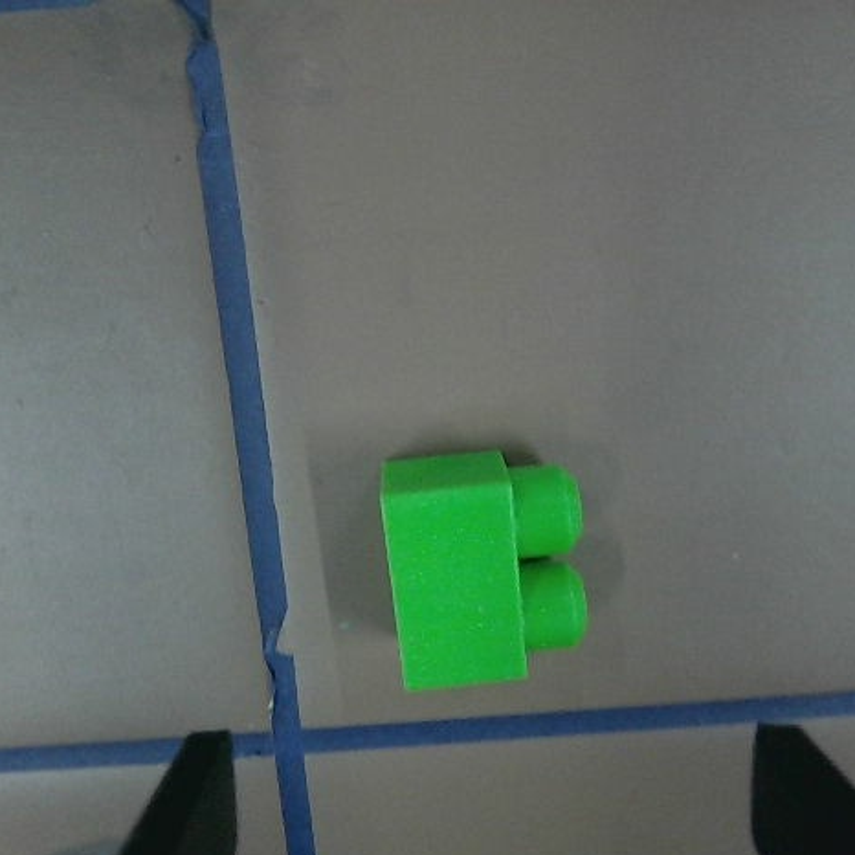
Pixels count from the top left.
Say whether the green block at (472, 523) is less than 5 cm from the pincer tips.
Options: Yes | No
No
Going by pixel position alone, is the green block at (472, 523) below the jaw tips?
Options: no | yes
no
